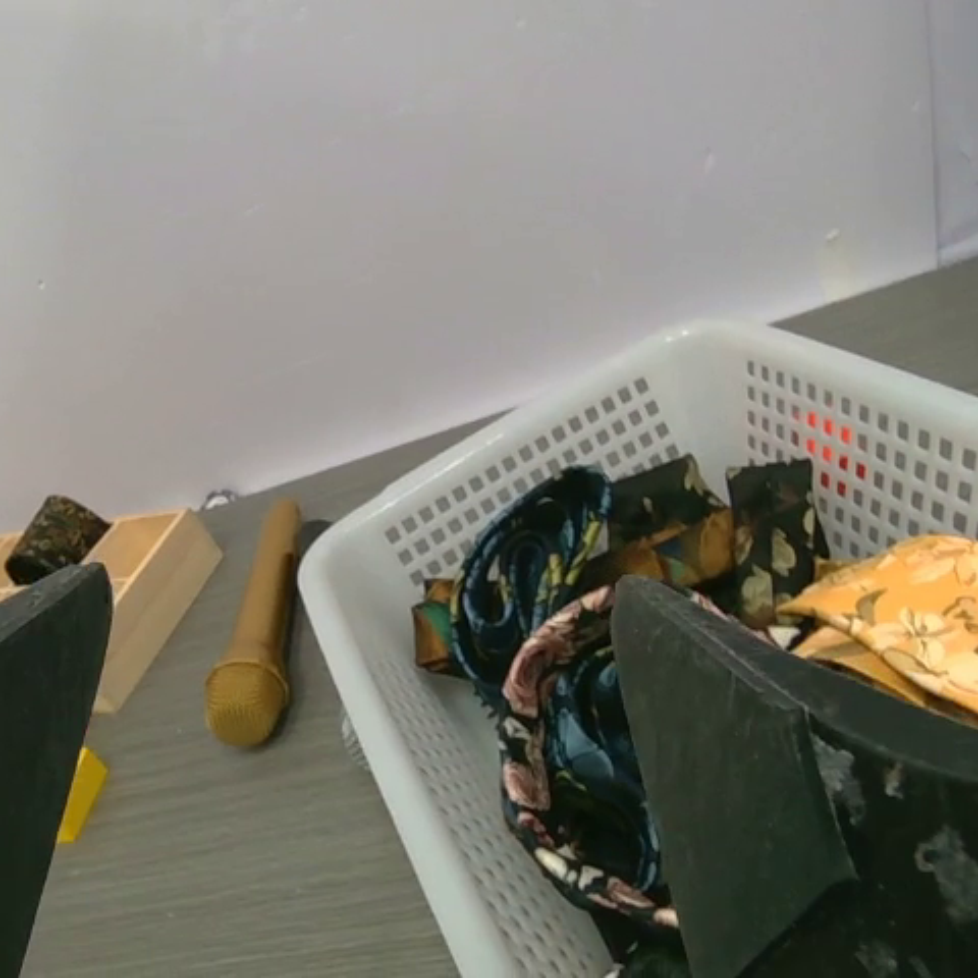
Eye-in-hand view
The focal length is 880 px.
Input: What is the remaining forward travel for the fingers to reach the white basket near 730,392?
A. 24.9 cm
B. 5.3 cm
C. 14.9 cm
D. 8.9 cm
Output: A. 24.9 cm
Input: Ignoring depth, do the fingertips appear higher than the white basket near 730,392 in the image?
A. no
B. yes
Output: A. no
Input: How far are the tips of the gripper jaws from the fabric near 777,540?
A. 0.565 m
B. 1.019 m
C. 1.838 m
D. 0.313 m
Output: D. 0.313 m
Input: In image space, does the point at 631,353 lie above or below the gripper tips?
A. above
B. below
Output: A. above
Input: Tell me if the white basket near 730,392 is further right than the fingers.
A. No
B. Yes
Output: B. Yes
